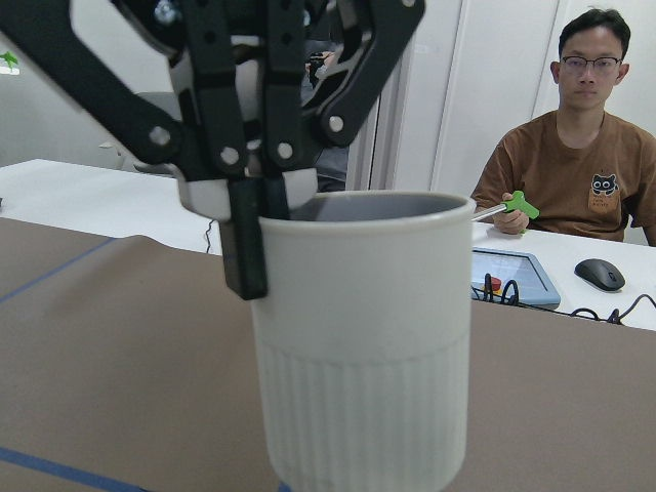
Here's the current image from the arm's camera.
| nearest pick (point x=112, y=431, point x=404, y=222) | point x=404, y=222 |
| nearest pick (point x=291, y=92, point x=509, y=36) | point x=291, y=92 |
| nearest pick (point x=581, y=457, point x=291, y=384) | point x=291, y=384 |
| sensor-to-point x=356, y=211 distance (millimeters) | 211 |
